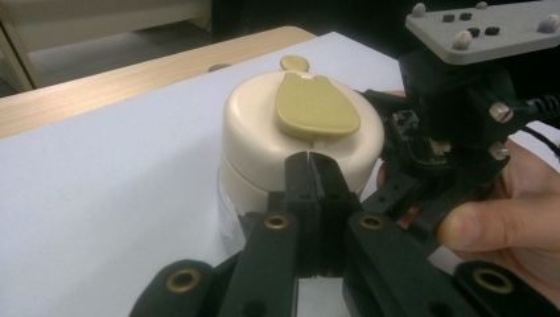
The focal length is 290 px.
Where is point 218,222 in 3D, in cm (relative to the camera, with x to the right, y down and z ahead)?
(-4.3, 4.6, 20.4)

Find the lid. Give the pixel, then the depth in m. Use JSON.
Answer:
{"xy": [251, 131], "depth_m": 0.100}

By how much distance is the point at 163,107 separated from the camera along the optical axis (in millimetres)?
303

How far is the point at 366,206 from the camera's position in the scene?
0.10m

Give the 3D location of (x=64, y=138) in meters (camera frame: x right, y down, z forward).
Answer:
(-0.190, -0.018, 0.251)

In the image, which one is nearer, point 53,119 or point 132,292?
point 132,292

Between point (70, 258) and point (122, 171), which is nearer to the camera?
point (70, 258)

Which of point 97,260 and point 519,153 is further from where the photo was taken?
point 97,260

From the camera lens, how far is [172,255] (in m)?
0.19

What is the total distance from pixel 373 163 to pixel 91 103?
336 millimetres

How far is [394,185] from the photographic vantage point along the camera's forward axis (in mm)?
129

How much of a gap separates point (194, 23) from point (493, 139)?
2150mm

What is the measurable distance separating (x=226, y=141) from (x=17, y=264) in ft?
0.55

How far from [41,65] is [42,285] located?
66.63 inches

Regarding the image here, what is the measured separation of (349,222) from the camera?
0.232 ft

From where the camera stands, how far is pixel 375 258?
0.193 ft

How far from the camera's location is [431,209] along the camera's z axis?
0.11 meters

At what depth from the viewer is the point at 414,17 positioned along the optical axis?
0.13 m
